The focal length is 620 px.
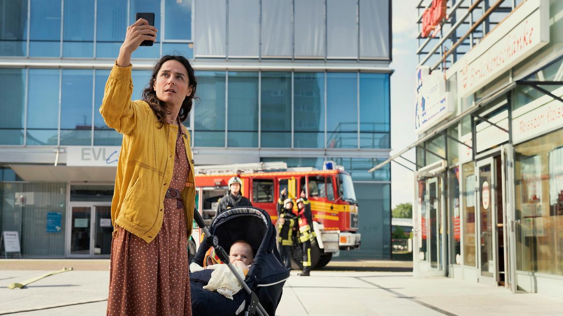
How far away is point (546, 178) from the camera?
9469 millimetres

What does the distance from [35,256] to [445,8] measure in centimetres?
1723

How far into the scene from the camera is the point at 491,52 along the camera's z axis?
11.4 metres

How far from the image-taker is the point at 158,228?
9.39ft

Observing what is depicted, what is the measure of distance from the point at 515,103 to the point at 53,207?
18.2m

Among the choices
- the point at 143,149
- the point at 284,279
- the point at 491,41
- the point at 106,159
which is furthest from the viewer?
the point at 106,159

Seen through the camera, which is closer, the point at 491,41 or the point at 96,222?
the point at 491,41

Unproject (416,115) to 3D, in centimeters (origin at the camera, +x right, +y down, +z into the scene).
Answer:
(361, -113, 1652)

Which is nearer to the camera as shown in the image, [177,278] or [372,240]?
[177,278]

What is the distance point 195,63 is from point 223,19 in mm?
2193

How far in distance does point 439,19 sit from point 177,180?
13095 millimetres

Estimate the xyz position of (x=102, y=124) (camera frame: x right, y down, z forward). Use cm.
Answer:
(-681, -128, 2353)

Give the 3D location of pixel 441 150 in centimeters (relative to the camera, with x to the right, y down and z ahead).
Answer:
(389, -18, 1505)

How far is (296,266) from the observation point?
1644 cm

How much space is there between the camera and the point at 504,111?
11148 millimetres

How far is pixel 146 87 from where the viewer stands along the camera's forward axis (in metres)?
3.64

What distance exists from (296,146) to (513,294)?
14265 millimetres

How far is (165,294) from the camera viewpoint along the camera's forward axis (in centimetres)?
292

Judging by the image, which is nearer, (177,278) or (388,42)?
(177,278)

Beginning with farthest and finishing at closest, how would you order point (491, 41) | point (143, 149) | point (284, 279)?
point (491, 41) > point (284, 279) > point (143, 149)

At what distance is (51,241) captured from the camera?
918 inches

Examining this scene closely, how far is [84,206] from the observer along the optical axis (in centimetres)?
2353

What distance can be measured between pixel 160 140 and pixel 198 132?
2078cm
